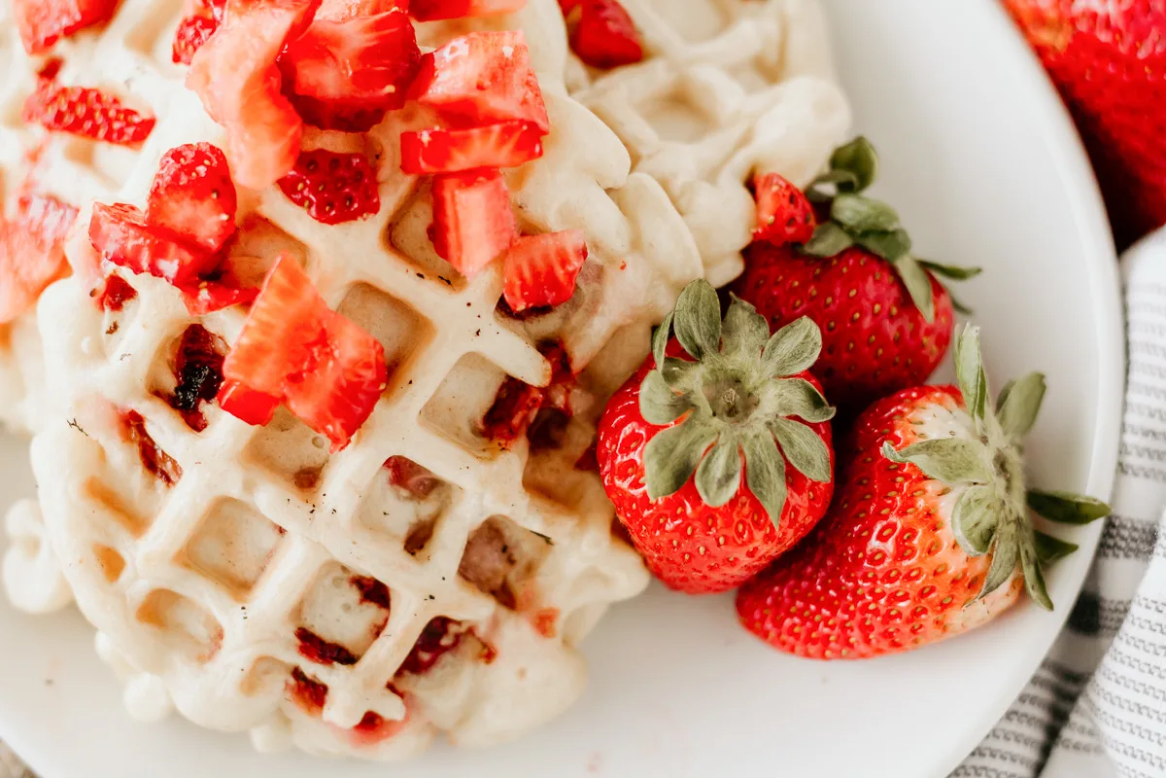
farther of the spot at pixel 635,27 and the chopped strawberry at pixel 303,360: the spot at pixel 635,27
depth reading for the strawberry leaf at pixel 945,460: 0.176m
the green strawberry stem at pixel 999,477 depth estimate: 0.181m
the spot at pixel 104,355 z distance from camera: 0.176m
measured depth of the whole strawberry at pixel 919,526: 0.180m
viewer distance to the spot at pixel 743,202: 0.189m
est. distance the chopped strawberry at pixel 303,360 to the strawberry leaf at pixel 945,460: 0.079m
